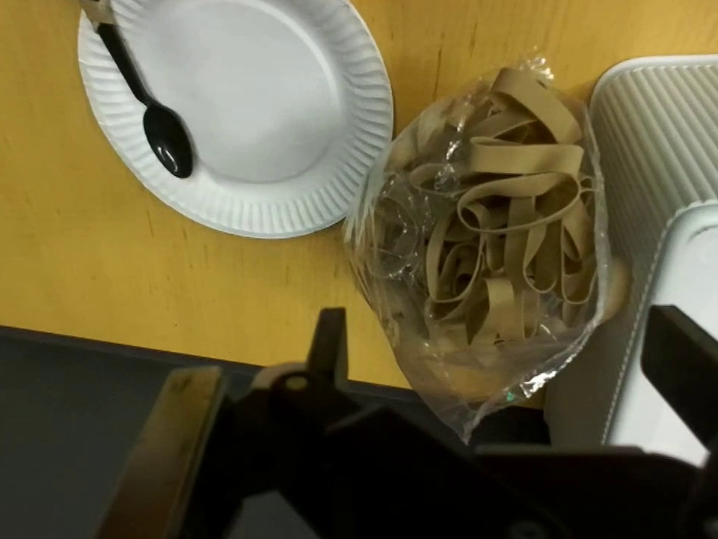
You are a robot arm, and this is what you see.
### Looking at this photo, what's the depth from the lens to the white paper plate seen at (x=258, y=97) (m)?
around 0.393 m

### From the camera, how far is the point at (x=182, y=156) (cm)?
around 42.5 cm

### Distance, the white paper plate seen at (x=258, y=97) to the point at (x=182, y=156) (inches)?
around 3.1 in

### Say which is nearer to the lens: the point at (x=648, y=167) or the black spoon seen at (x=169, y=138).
the point at (x=648, y=167)

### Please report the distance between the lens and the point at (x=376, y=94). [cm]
around 36.3 cm

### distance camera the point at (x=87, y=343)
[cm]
around 61.7 cm

